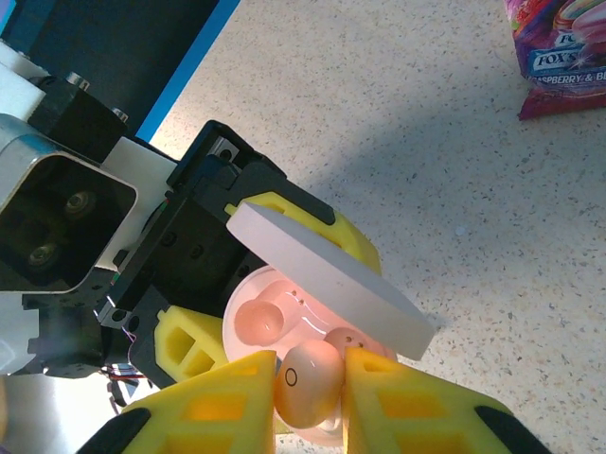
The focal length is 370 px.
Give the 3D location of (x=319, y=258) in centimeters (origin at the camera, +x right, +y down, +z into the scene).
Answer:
(0.3, 0.6, 8.4)

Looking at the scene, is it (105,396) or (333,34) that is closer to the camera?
(333,34)

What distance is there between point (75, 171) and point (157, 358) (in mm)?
68

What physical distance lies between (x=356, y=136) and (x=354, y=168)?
3.4cm

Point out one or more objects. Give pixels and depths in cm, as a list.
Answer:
- pink earbud (305, 377): 8.4 cm

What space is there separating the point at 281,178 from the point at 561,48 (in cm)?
25.0

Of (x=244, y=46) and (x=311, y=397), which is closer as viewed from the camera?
(x=311, y=397)

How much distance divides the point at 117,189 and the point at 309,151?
297mm

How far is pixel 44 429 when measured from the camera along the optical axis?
1.852ft

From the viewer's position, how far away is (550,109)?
0.878 feet

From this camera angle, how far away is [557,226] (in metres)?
0.26

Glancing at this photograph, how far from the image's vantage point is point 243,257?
16.2 cm

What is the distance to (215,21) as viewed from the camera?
1.851 ft

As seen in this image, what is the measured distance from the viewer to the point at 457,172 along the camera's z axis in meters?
0.31

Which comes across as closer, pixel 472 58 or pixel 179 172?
pixel 179 172

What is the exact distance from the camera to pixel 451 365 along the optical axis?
27.8 centimetres

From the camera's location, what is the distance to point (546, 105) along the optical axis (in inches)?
10.50

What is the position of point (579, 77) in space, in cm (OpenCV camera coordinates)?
(18.6, -10.4, 24.8)
